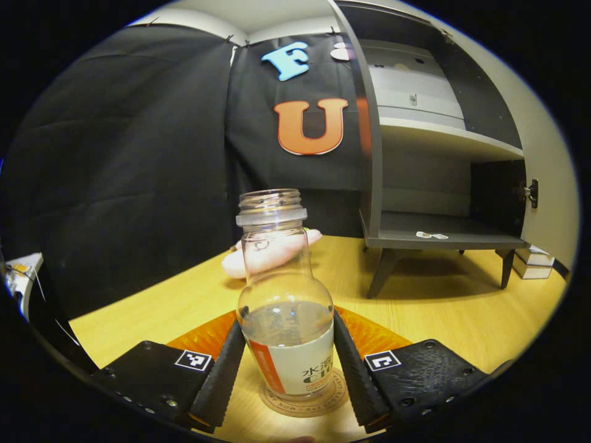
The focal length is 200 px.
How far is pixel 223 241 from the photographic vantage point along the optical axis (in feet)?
2.66

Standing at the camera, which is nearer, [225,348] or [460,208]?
[225,348]

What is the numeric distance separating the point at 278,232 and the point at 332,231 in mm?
648

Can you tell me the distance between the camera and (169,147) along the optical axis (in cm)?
56.8

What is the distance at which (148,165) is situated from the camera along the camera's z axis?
0.52 metres

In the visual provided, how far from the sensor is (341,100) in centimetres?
63.2

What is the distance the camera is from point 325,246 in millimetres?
616

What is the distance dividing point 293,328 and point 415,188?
50.8cm

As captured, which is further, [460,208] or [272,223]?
[460,208]

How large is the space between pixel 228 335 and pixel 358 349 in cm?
7.3

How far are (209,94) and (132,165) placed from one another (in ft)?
1.61

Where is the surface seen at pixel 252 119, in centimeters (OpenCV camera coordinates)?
(-19.0, -51.3, 74.4)

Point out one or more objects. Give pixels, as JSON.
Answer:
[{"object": "round coaster", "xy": [305, 399]}]

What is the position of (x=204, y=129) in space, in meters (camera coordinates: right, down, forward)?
(-0.374, -0.434, 0.670)

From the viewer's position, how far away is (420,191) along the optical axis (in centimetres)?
44.6

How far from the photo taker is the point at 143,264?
1.731 ft

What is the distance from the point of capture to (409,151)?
0.42m

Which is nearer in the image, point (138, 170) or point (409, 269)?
point (409, 269)
